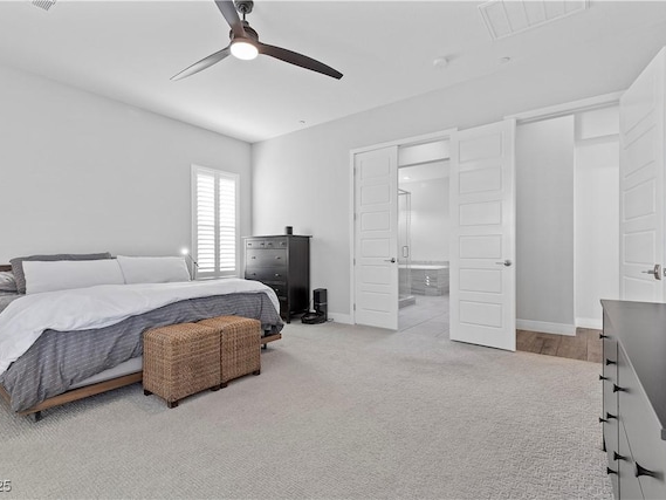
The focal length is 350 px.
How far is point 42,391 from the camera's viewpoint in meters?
2.11

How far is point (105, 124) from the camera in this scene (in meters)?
4.29

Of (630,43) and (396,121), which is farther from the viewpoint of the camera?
(396,121)

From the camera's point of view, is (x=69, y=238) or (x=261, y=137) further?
(x=261, y=137)

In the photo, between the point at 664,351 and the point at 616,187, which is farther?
the point at 616,187

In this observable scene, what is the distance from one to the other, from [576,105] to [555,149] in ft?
3.66

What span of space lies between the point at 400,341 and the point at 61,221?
4149 millimetres

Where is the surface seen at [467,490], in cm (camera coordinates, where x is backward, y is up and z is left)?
(-162, -108, -61)

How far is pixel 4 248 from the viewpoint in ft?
11.4

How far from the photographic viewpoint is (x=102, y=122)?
14.0 feet

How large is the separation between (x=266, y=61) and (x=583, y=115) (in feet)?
12.1

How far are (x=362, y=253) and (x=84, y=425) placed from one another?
3622 mm

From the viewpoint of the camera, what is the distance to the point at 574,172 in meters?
4.51

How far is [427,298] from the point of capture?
26.3 feet

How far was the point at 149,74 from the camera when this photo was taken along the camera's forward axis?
147 inches

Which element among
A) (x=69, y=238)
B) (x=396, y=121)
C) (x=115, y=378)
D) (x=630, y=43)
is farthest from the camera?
(x=396, y=121)

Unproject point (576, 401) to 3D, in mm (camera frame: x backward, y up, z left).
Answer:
(-2561, -1068, -1718)

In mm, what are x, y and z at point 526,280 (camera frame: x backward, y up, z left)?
(-4697, -396, -2512)

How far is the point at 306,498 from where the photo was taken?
5.09ft

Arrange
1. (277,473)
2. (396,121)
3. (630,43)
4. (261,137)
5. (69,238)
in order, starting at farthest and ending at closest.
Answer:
(261,137)
(396,121)
(69,238)
(630,43)
(277,473)

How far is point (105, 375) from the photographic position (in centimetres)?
247

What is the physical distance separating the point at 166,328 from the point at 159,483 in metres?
1.22

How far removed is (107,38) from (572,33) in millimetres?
4161
